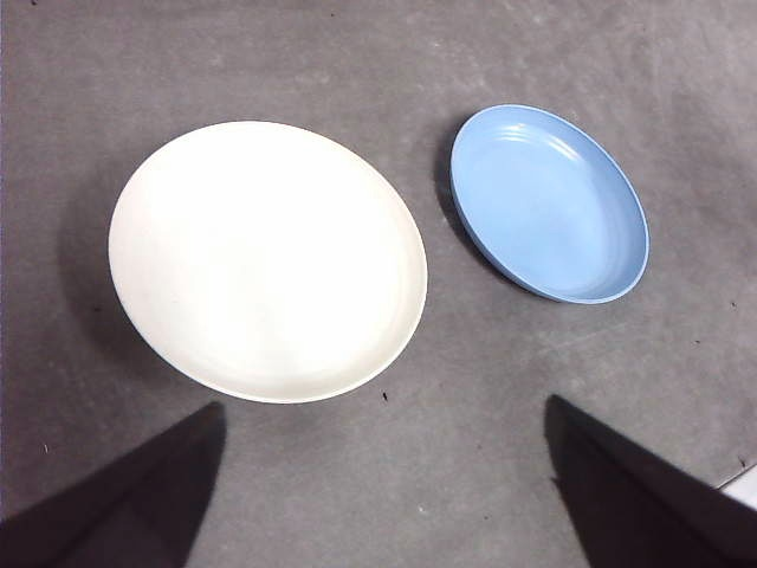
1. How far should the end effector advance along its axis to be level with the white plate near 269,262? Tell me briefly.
Around 247 millimeters forward.
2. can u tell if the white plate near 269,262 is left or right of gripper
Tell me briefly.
My answer: left.
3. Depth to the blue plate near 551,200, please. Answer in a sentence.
I'd say 503 millimeters.
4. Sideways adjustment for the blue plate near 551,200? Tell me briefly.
Best guess: 153 millimeters right.
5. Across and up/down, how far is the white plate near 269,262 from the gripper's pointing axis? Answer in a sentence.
The gripper should go 83 millimeters left and 44 millimeters down.
